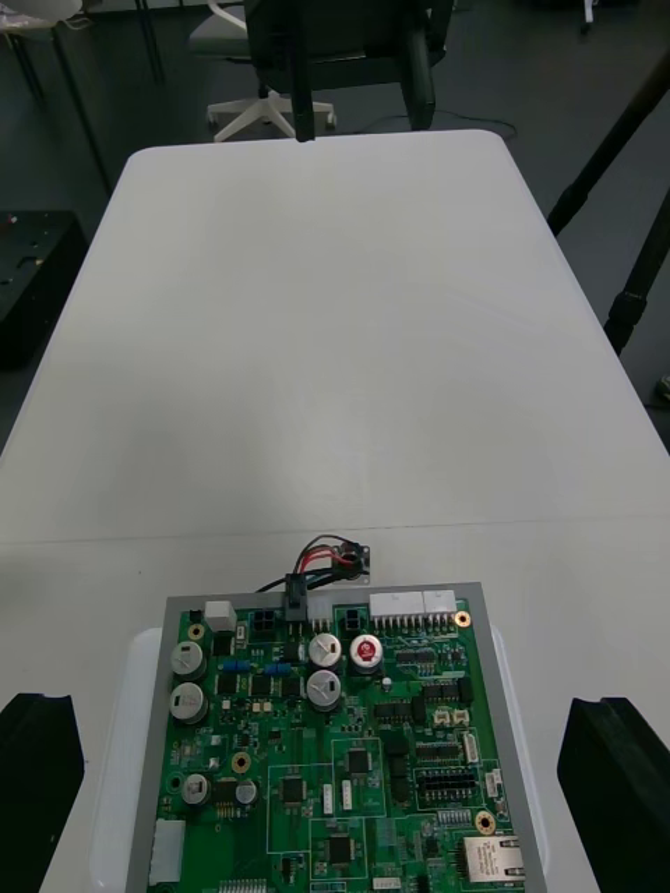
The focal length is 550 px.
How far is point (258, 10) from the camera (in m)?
0.300
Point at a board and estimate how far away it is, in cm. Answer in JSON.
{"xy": [408, 770], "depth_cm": 27.7}
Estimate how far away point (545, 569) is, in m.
0.496
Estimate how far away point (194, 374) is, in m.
0.669
